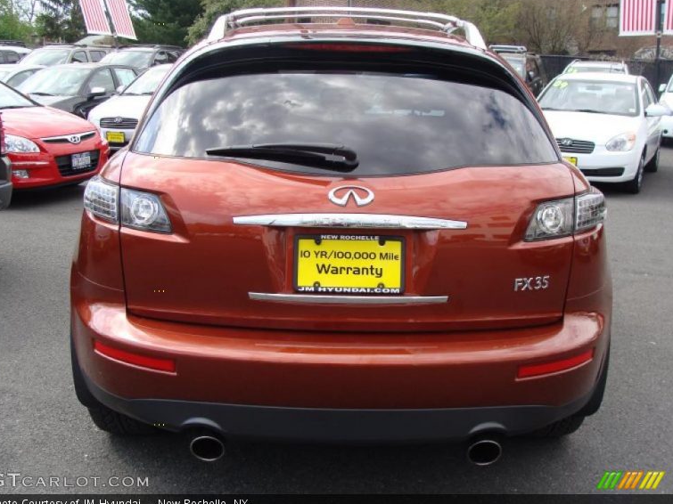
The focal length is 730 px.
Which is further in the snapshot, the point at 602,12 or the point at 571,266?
the point at 602,12

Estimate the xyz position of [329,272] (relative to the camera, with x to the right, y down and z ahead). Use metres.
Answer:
(-0.02, 0.07, 2.43)

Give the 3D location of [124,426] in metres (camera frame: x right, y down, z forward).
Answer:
(-0.92, 0.76, 3.16)

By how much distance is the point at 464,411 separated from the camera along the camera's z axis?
2.45m

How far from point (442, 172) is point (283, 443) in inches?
42.9

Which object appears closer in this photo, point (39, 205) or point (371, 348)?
point (371, 348)

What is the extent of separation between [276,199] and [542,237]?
3.07 feet

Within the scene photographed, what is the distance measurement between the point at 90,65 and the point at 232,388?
13124mm

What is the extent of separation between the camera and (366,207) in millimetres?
2392

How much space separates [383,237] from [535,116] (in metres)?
0.93

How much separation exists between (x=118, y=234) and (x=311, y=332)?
2.51ft

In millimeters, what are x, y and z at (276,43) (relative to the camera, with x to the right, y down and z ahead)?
(-229, -802, 2775)

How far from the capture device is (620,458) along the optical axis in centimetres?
326

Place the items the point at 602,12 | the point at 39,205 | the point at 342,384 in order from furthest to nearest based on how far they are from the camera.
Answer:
the point at 602,12 → the point at 39,205 → the point at 342,384

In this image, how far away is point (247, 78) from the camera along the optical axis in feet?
9.04

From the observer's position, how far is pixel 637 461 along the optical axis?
10.6 feet

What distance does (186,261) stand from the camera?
2464mm

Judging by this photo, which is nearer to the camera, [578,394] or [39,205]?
[578,394]

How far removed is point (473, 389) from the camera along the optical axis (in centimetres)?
242

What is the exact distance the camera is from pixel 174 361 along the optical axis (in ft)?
7.94

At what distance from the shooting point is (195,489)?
2982 millimetres

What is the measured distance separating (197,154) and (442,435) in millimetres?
1311

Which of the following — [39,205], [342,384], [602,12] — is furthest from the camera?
[602,12]
